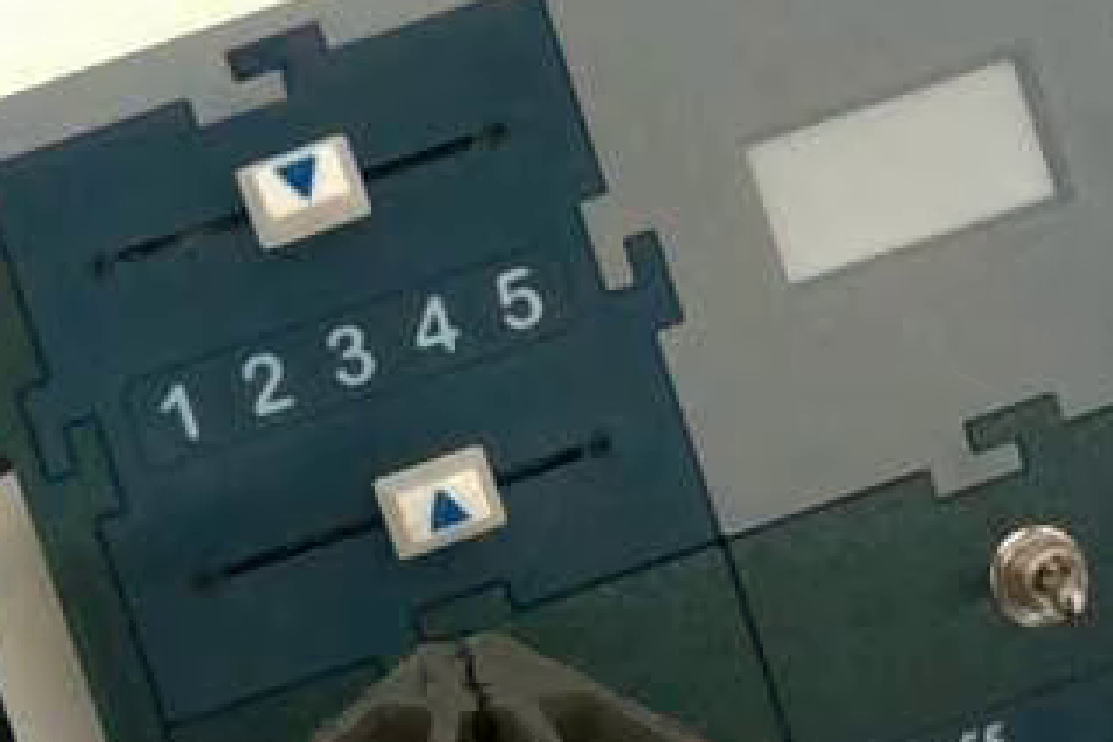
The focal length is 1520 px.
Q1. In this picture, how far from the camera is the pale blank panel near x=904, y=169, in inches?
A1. About 10.3 inches

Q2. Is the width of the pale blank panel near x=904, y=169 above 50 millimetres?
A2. No

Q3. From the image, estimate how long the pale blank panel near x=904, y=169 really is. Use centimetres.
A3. About 4.9 centimetres

